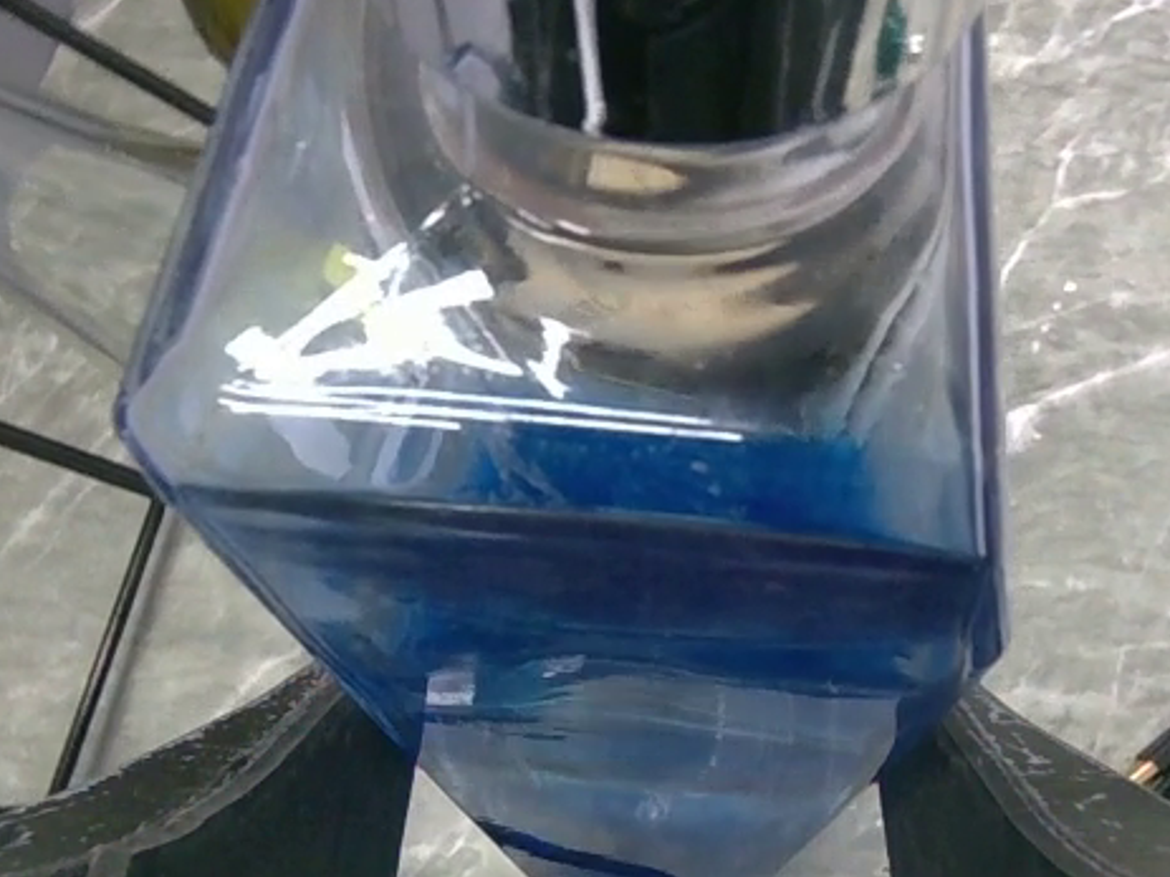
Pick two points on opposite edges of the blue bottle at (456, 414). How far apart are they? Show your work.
Real size ≈ 5.5 cm
Endpoints: (117, 414), (996, 414)
Size in the image = 996 − 117 = 879 px
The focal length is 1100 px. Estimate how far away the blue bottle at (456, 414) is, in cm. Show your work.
Distance = focal length × real size ÷ size in the image = 1100 × 5.5 ÷ 879 = 6.9 cm
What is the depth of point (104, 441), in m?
0.379
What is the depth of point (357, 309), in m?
0.070
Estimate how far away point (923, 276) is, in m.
0.074
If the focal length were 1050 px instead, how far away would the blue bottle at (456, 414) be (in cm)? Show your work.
Distance = focal length × real size ÷ size in the image = 1050 × 5.5 ÷ 879 = 6.6 cm
